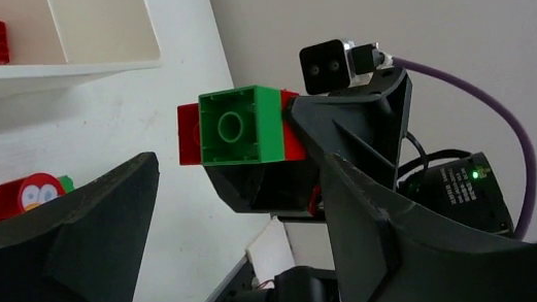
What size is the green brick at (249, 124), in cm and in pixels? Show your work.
Real size ≈ 3.6 cm
Opposite edges: (200, 128), (281, 122)
Size in the image = √((281 - 200)² + (128 - 122)²) = 81 px
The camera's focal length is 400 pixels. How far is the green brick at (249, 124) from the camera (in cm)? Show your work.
Depth = focal length · real size / size in the image = 400 · 3.6 / 81 = 17.8 cm
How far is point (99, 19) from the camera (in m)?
0.363
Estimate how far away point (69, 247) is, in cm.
8.0
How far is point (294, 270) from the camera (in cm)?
47.7
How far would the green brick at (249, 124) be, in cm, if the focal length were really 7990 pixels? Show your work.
Depth = focal length · real size / size in the image = 7990 · 3.6 / 81 = 355.1 cm
